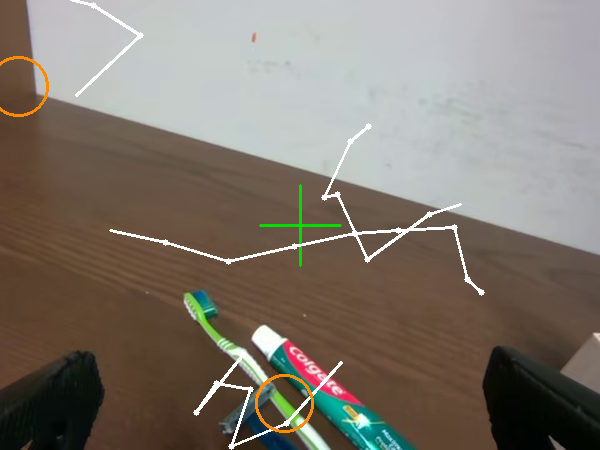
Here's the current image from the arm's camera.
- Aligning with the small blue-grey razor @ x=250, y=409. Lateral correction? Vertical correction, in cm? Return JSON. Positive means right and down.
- {"right_cm": -2.0, "down_cm": 14.3}
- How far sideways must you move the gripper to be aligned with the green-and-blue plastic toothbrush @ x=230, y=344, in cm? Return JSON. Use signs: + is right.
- {"right_cm": -3.9}
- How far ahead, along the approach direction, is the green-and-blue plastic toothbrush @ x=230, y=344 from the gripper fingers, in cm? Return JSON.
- {"estimate_cm": 16.2}
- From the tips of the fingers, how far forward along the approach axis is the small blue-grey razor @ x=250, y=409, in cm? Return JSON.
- {"estimate_cm": 10.7}
